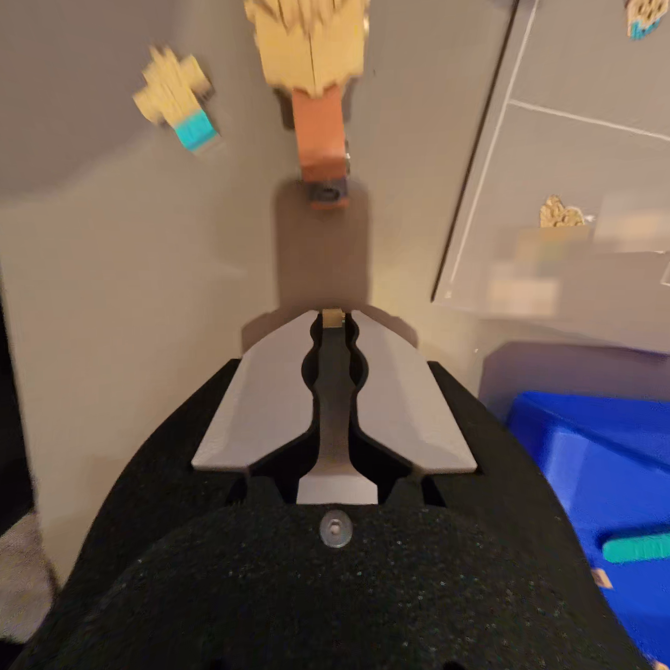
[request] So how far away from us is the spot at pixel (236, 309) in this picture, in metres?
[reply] Estimated at 0.154 m.
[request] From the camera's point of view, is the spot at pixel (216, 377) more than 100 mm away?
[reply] no
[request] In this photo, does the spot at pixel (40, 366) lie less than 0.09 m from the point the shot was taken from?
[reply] no
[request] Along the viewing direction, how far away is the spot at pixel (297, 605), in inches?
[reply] 1.6 in or so.
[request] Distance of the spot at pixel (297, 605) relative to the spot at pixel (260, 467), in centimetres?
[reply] I'd say 2.7 cm.
